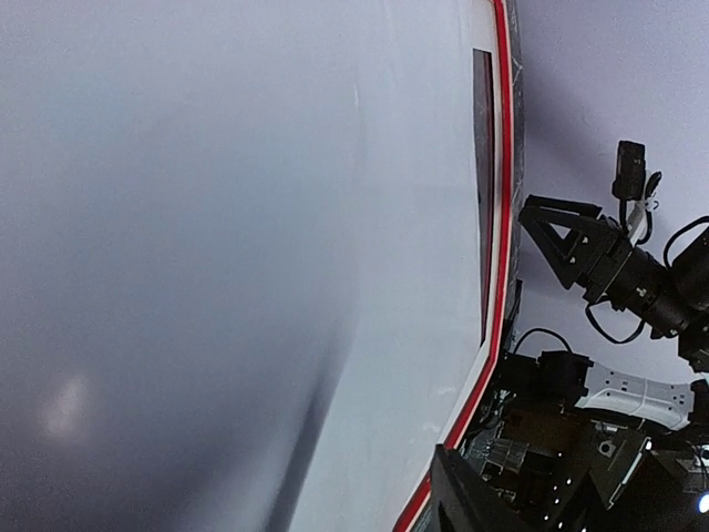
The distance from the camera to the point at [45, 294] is 6.1 cm.
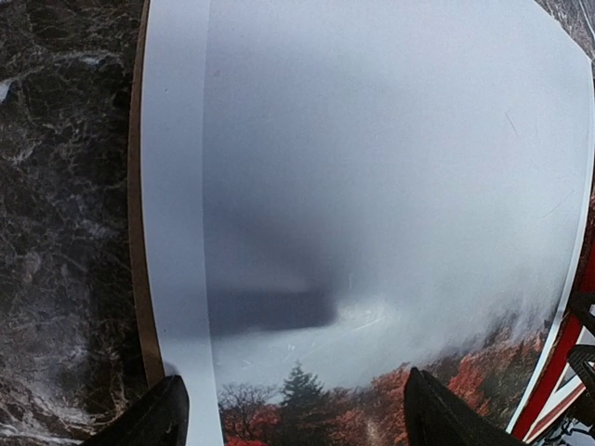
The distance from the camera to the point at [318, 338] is 11.1 cm.
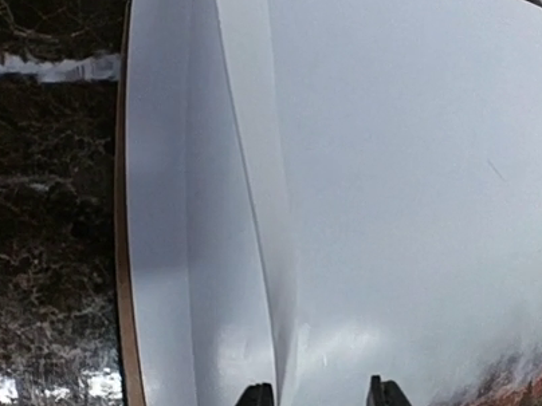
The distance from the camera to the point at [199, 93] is 12.6 cm.
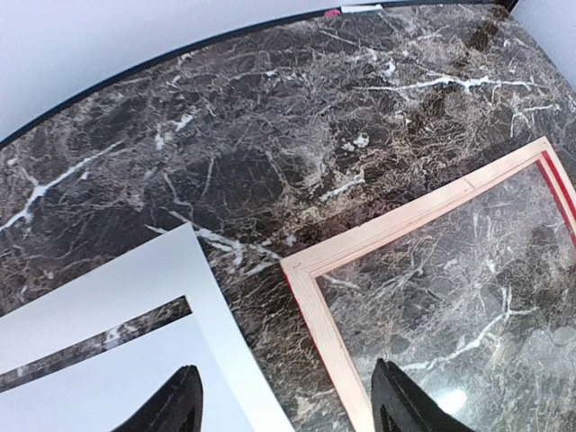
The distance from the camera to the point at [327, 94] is 27.4 cm.
